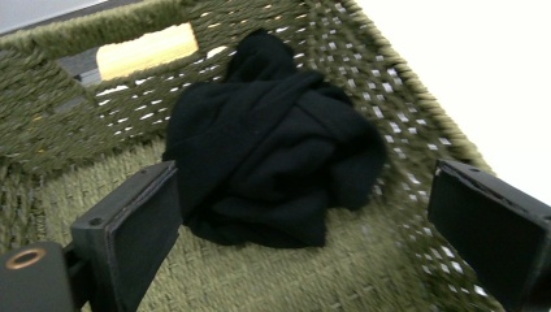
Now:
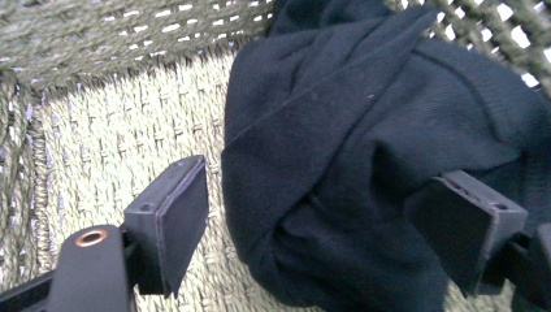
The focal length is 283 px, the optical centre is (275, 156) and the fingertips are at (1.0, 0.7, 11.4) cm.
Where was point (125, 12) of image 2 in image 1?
[111, 111]
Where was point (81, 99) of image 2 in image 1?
[74, 178]
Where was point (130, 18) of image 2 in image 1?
[115, 115]
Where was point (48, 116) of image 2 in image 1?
[47, 195]
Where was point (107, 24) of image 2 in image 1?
[97, 121]
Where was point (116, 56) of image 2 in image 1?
[103, 141]
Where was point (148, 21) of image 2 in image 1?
[129, 114]
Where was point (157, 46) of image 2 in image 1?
[136, 129]
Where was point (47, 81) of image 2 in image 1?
[46, 166]
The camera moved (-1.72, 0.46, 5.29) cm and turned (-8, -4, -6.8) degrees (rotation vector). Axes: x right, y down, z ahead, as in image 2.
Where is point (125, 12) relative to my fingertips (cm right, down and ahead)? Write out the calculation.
Same point in image 1: (111, 111)
Lens distortion: small
Without the rotation = (111, 111) rotated by (8, 4, 6.8) degrees = (140, 54)
Shift in y = 54 - 12 = 42 px
Pixels from centre = 54 - 156 = -102 px
Depth = (focal length * move down - pixels from centre * move ahead) / shift = (283 * 0.46 - (-102) * 5.29) / 42 = (130.18 - (-539.58)) / 42 = 669.76 / 42 = 15.9 cm
Right of the camera = (x - centre x) * depth / focal length = (125 - 275) * 15.9 / 283 = -8.4 cm
Down from the camera = (y - centre y) * depth / focal length = (12 - 156) * 15.9 / 283 = -8.1 cm
Offset = (right, down, depth) - fingertips = (-8.4, -8.1, 15.9) - (1.0, 0.7, 11.4) = (-9.4, -8.8, 4.5) cm
Is that point where the fingertips would close? no
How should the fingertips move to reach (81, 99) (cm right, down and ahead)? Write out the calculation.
Same point in image 1: (74, 178)
Lens distortion: small
Without the rotation = (74, 178) rotated by (8, 4, 6.8) degrees = (103, 117)
Shift in x = 103 - 81 = 22 px
Pixels from centre = 103 - 275 = -172 px
Depth = (focal length * move right - pixels from centre * move ahead) / shift = (283 * (-1.72) - (-172) * 5.29) / 22 = (-486.76 - (-909.88)) / 22 = 423.12 / 22 = 19.2 cm
Right of the camera: about -13.4 cm
Down from the camera: about -3.9 cm
Offset = (right, down, depth) - fingertips = (-13.4, -3.9, 19.2) - (1.0, 0.7, 11.4) = (-14.4, -4.6, 7.8) cm
Is that point where the fingertips would close? no
